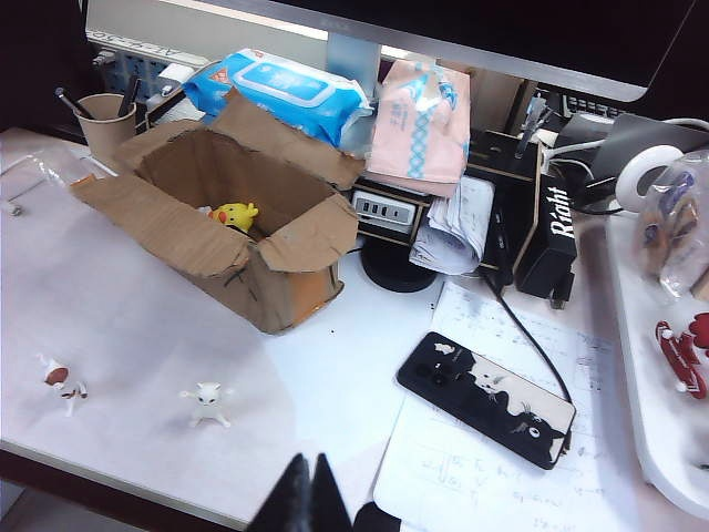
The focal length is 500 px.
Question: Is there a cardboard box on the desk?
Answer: Yes, there is a cardboard box on the desk.

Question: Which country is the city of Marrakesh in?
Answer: Marrakesh is in Morocco.

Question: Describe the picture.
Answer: A cluttered white desk holds an open cardboard box with a yellow toy inside, small white figurines, a phone with a cat design on handwritten papers, packs of wipes or tissues, and a monitor at the back.

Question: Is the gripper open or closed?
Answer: The gripper looks nearly closed, with only a narrow gap between its black tips.

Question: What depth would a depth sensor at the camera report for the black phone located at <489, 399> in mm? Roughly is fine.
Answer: 506 mm

